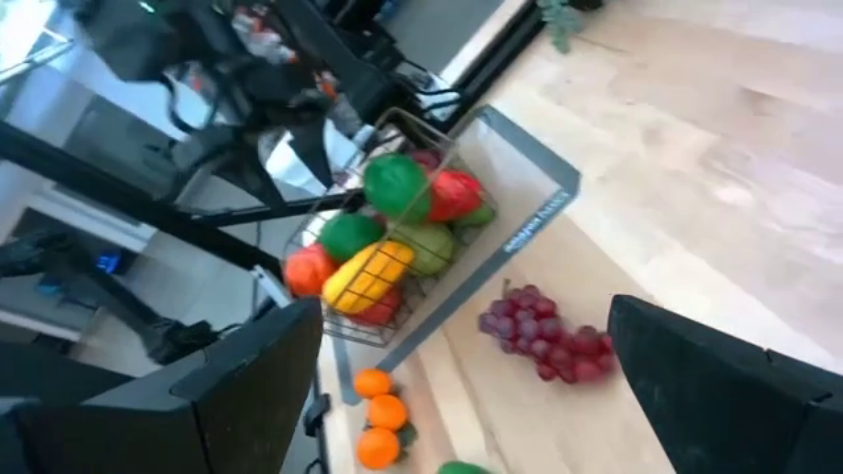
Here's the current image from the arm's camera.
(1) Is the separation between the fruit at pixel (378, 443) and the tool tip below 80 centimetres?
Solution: Yes
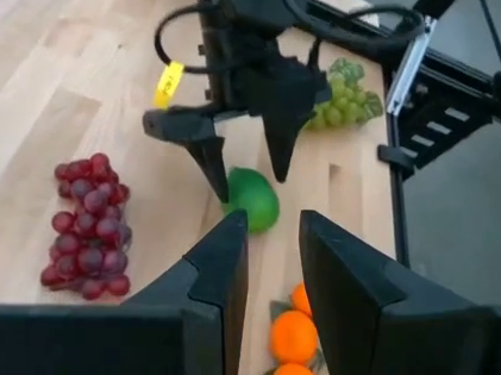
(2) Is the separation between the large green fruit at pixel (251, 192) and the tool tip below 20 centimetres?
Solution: No
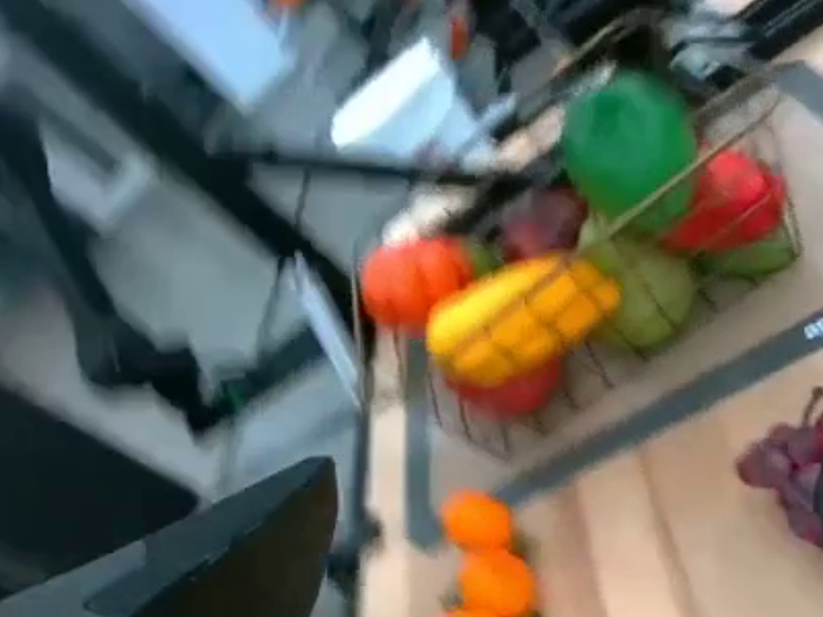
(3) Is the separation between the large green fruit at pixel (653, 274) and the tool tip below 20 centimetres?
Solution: No
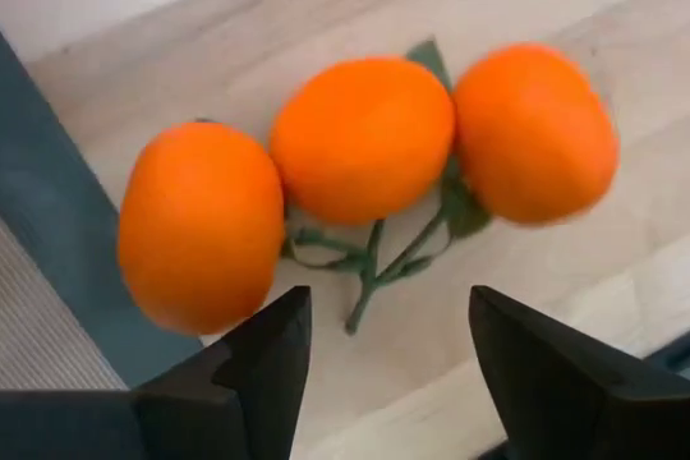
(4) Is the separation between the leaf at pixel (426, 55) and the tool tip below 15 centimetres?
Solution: Yes
